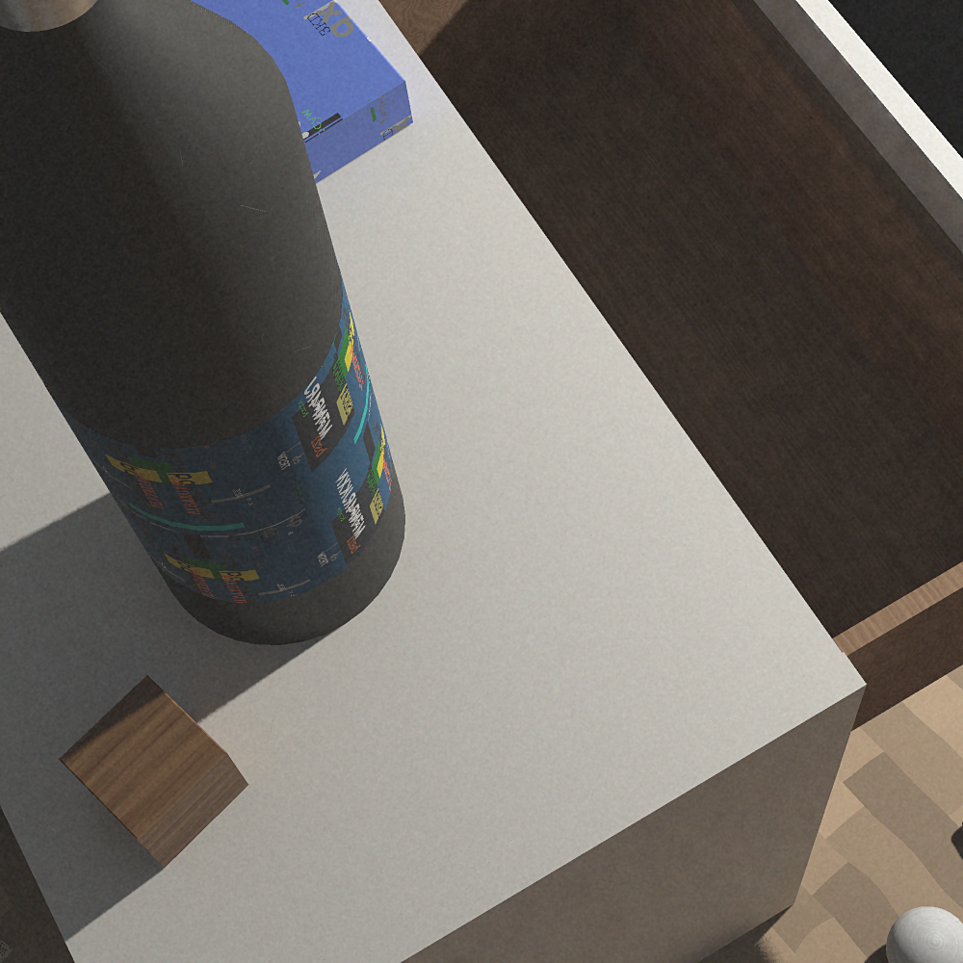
The depth of the cube at 155,770 is 59.8 centimetres.
In the real scene, the surface at 242,651 and the surface at 902,946 are separated by 39.4 centimetres, point to point.
In camera coordinates, the surface at 440,836 has a depth of 62.1 centimetres.
Of the surface at 24,707 and the surface at 902,946, the camera is farther from the surface at 902,946.
The surface at 320,150 and the surface at 910,918 differ in depth, and the closer of them is the surface at 320,150.
The surface at 242,651 has a depth from the camera of 65.3 centimetres.
